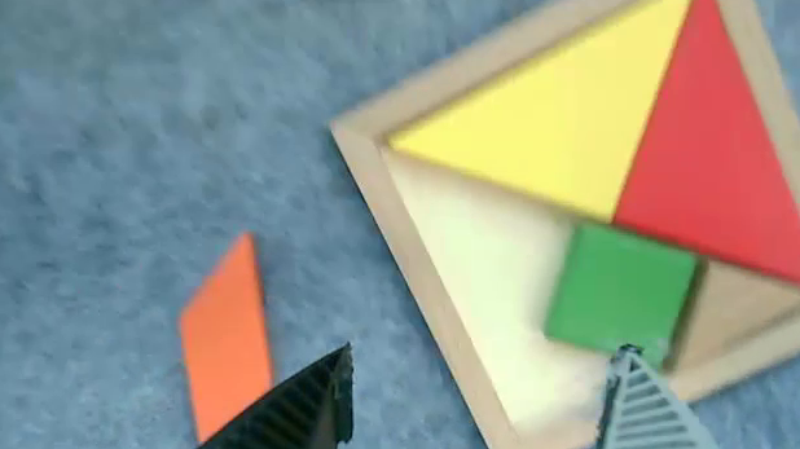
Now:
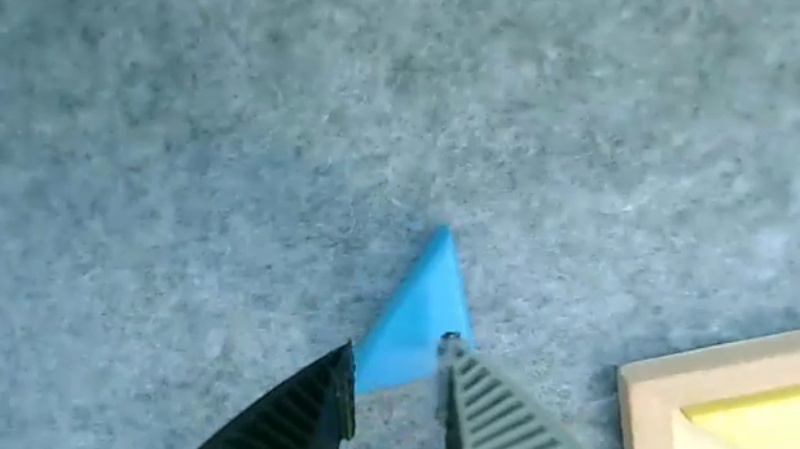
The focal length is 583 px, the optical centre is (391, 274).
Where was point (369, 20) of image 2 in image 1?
out of view
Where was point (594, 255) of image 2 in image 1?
[288, 56]
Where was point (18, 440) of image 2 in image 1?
out of view
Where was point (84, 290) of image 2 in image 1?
out of view
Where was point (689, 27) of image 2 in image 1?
out of view
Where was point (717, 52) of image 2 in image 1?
out of view
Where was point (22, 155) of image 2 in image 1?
out of view
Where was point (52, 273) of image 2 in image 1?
out of view
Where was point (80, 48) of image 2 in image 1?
out of view
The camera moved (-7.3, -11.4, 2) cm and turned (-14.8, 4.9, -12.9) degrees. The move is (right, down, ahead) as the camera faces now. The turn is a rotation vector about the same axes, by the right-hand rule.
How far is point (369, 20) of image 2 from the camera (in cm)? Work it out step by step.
Match in image 1: out of view, so can't triangulate
Estimated depth ≈ 12.0 cm
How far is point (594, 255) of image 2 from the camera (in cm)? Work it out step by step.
Match in image 1: (288, 56)
Lens distortion: small
Corrected for the turn = (288, 56) rotated by (14.8, -4.9, 12.9) degrees = (295, -172)
Disparity in y = -172 - 255 = -427 px
Pixels from centre = -172 - 274 = -446 px
Depth = (focal length · move down - pixels from centre · move ahead) / disparity = (583 · (-11.4) - (-446) · 2) / (-427) = (-6646.2 - (-892)) / (-427) = -5754.2 / (-427) = 13.5 cm
